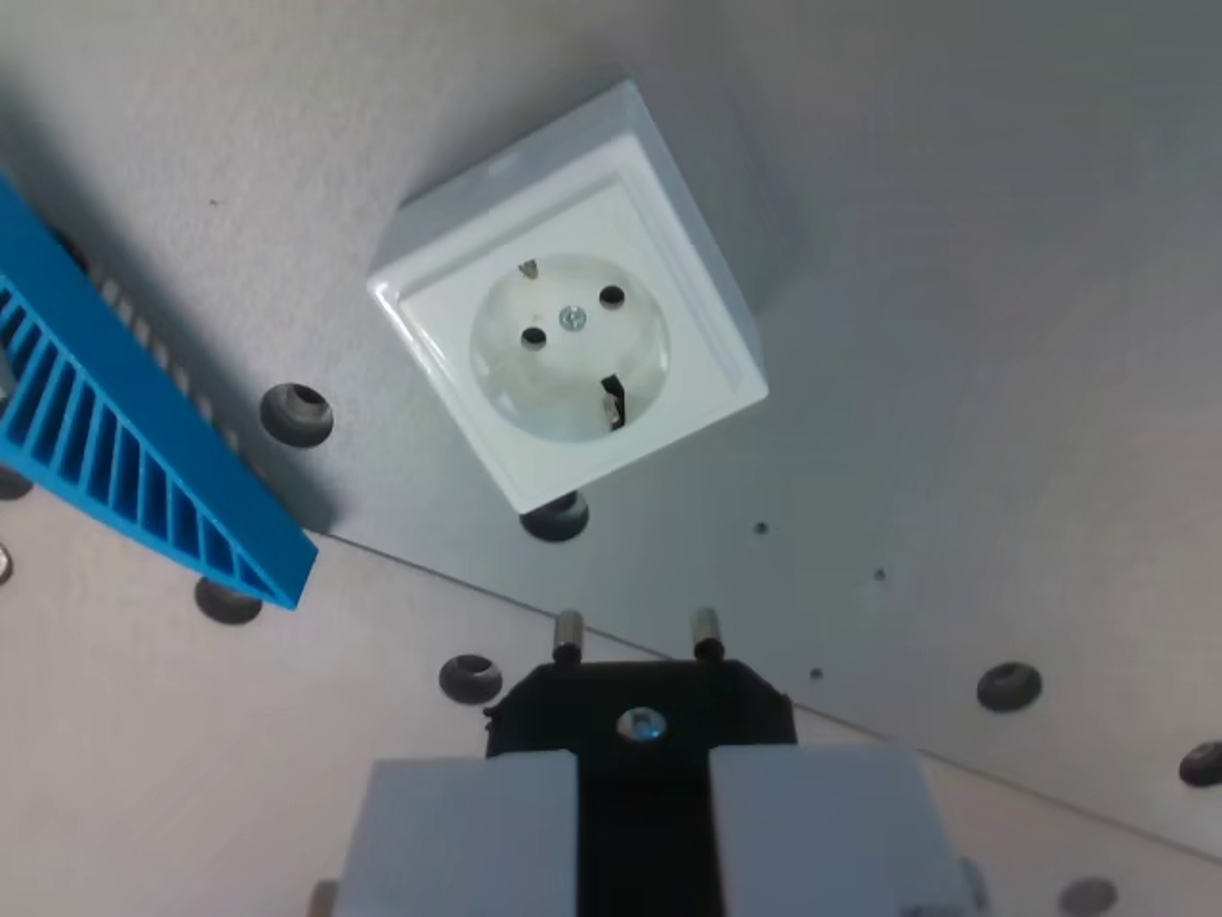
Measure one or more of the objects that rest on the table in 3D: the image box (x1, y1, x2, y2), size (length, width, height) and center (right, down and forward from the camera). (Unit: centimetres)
white power socket: [369, 82, 768, 512], [5.9, 5.9, 5.3], [-0.7, -3.5, 25.2] cm

